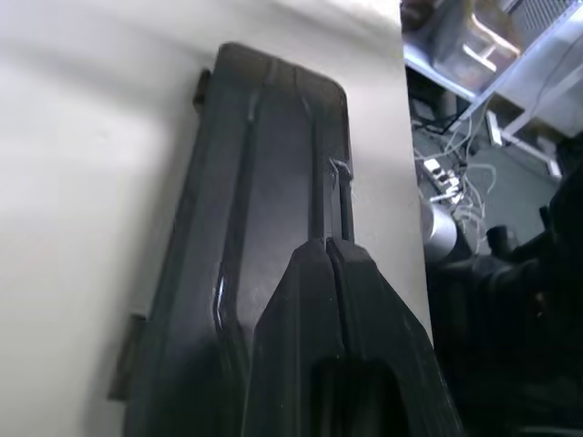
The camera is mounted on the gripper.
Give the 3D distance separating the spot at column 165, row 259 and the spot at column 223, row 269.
22 millimetres or so.

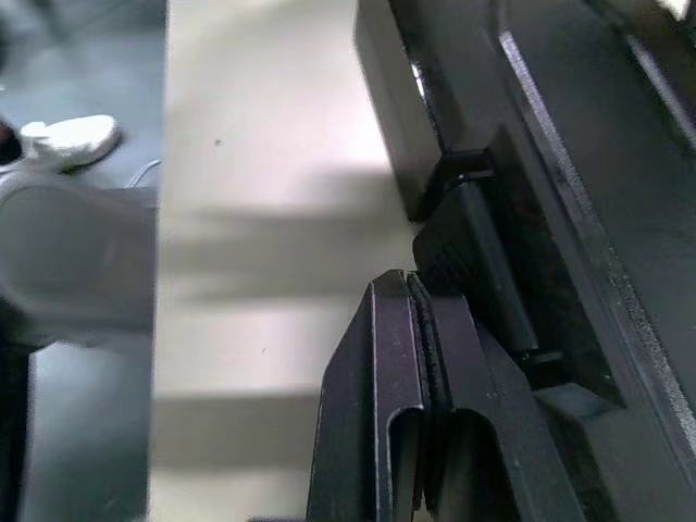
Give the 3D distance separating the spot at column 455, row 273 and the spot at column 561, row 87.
45 millimetres or so.

